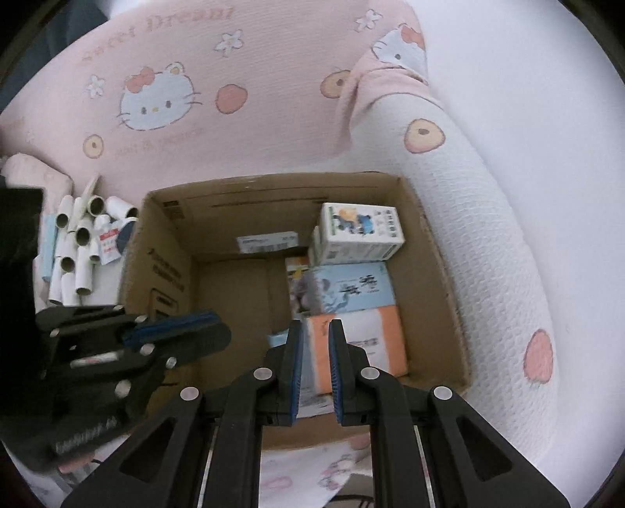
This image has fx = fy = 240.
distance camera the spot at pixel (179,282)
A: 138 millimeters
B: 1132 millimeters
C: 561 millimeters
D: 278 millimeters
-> D
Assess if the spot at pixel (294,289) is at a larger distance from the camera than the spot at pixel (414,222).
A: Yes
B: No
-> A
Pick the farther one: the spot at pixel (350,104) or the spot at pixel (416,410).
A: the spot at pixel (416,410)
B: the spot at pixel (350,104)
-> B
